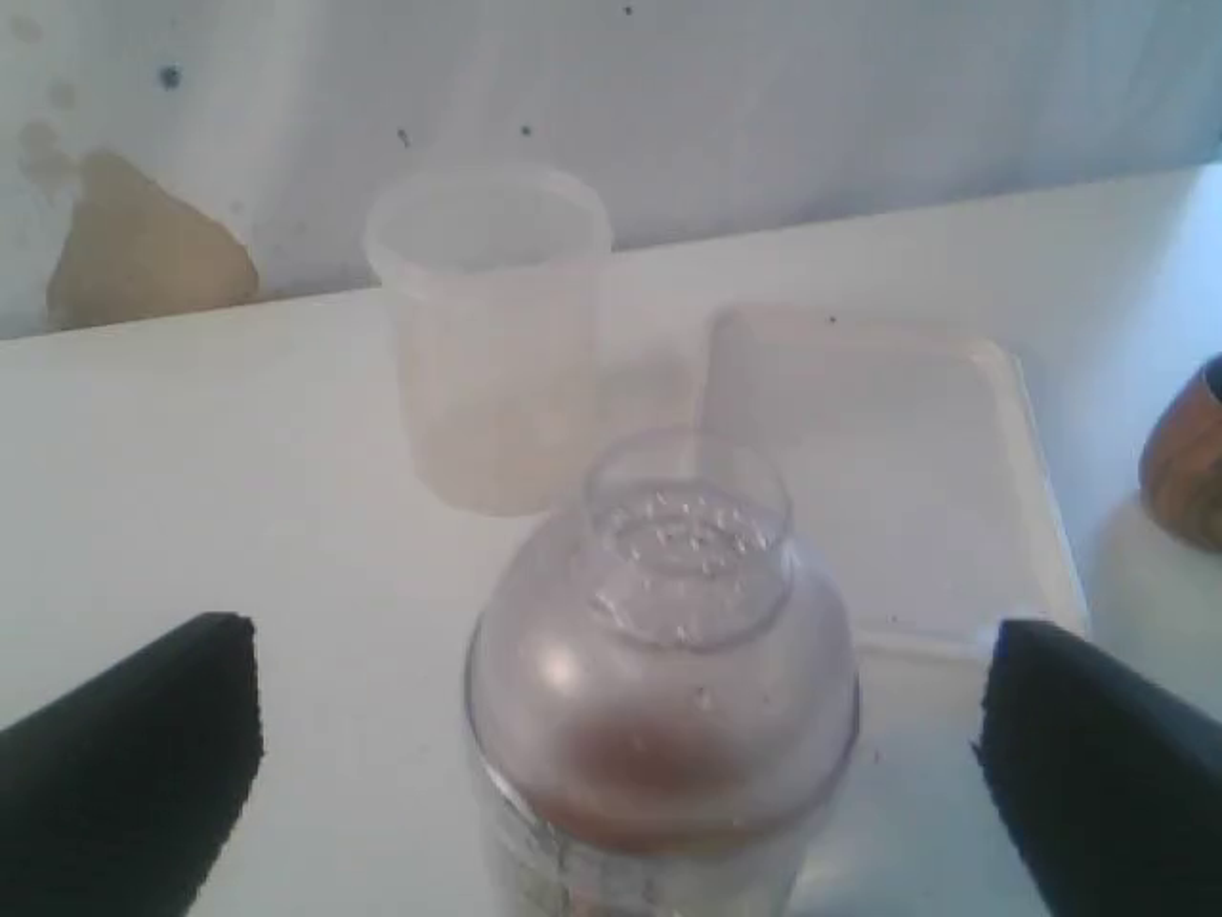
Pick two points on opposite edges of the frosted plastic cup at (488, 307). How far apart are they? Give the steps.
Real span ≈ 15.8 cm
Opposite edges: (488, 169), (488, 512)
Span in pixels = 512 − 169 = 343 px
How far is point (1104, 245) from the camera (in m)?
0.660
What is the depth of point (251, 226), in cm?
55.2
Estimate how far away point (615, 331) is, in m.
0.559
